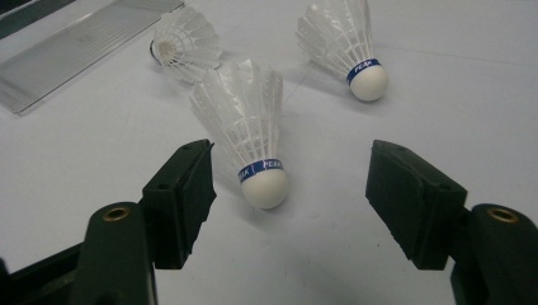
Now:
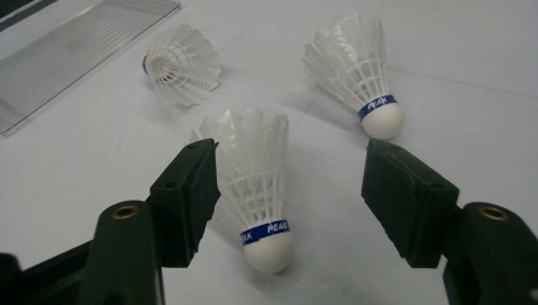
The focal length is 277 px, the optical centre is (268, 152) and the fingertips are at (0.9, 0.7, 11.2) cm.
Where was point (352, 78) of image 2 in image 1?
[340, 45]
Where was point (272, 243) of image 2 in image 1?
[267, 177]
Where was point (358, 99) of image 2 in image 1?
[346, 65]
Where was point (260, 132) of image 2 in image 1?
[257, 82]
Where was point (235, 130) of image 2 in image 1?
[233, 80]
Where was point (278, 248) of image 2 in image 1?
[273, 183]
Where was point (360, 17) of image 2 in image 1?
out of view
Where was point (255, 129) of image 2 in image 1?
[251, 80]
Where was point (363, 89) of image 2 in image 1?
[350, 55]
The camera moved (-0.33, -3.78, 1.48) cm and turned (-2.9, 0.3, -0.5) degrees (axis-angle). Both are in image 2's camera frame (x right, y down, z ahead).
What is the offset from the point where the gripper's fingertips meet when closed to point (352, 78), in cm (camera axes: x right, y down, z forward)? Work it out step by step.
Match in image 1: (340, 45)
Lens distortion: small
Corrected for the turn = (340, 45) rotated by (2.9, -0.3, 0.5) degrees = (341, 29)
Disparity in y = 29 − 78 = -49 px
Pixels from centre = 29 − 152 = -123 px
Depth = (focal length × move down − pixels from centre × move ahead) / disparity = (277 × (-3.78) − (-123) × 1.48) / (-49) = (-1047.06 − (-182.04)) / (-49) = -865.02 / (-49) = 17.7 cm
Right of the camera = (x − centre x) × depth / focal length = (352 − 268) × 17.7 / 277 = 5.4 cm
Down from the camera = (y − centre y) × depth / focal length = (78 − 152) × 17.7 / 277 = -4.7 cm
From the fingertips = (right, down, depth) − fingertips = (5.4, -4.7, 17.7) − (0.9, 0.7, 11.2) = (4.5, -5.4, 6.5) cm
Between the fingers? no
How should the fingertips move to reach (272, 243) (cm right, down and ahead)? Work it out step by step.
Match in image 1: (267, 177)
Lens distortion: small
Corrected for the turn = (267, 177) rotated by (2.9, -0.3, 0.5) degrees = (265, 163)
Disparity in y = 163 − 243 = -80 px
Pixels from centre = 163 − 152 = 11 px
Depth = (focal length × move down − pixels from centre × move ahead) / disparity = (277 × (-3.78) − 11 × 1.48) / (-80) = (-1047.06 − 16.28) / (-80) = -1063.34 / (-80) = 13.3 cm
Right of the camera = (x − centre x) × depth / focal length = (272 − 268) × 13.3 / 277 = 0.2 cm
Down from the camera = (y − centre y) × depth / focal length = (243 − 152) × 13.3 / 277 = 4.4 cm
From the fingertips = (right, down, depth) − fingertips = (0.2, 4.4, 13.3) − (0.9, 0.7, 11.2) = (-0.7, 3.7, 2.1) cm
Between the fingers? no
